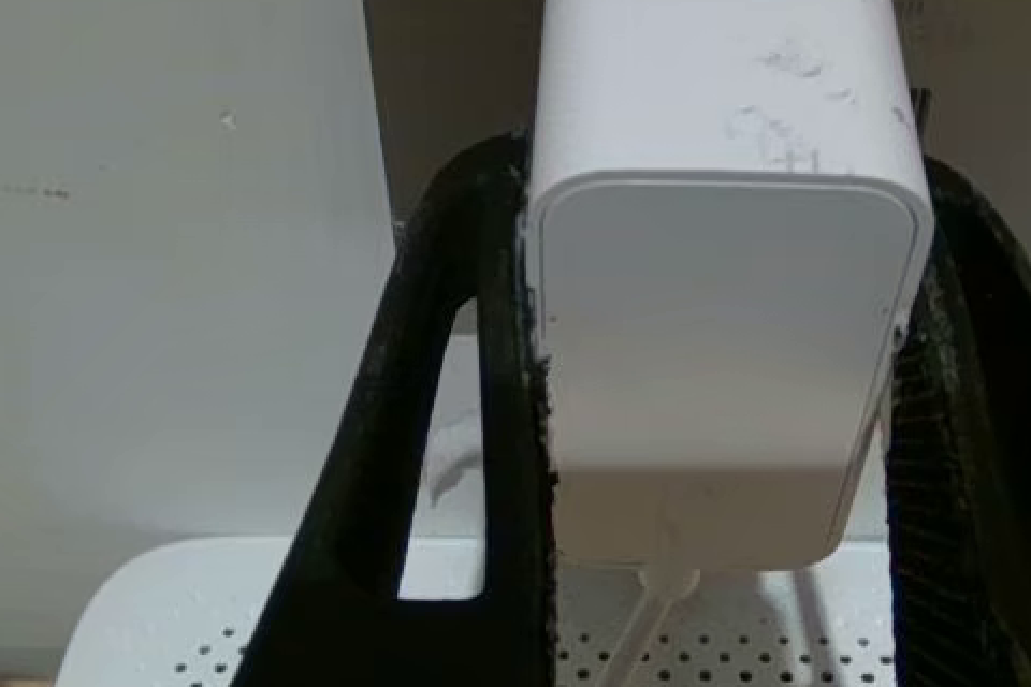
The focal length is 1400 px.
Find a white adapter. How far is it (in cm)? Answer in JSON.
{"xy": [727, 222], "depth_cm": 10.5}
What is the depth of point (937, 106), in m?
0.16
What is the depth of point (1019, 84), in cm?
15.5
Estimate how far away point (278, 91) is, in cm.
16.7
